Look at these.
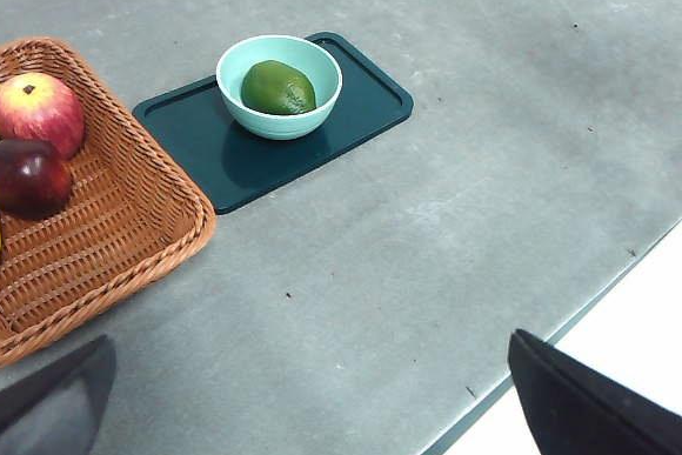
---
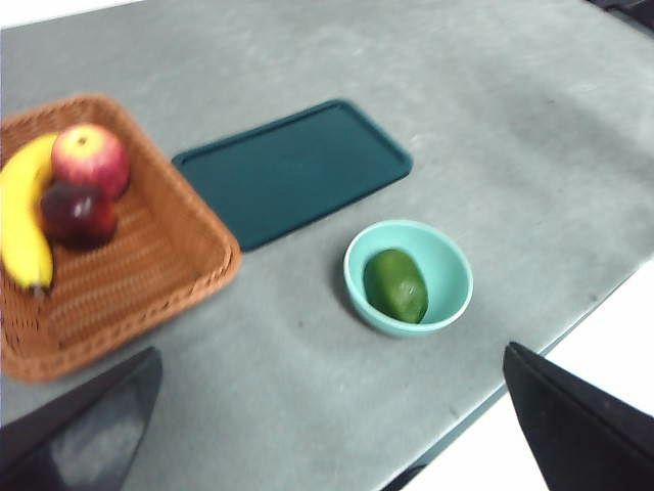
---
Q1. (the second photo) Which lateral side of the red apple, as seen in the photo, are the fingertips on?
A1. right

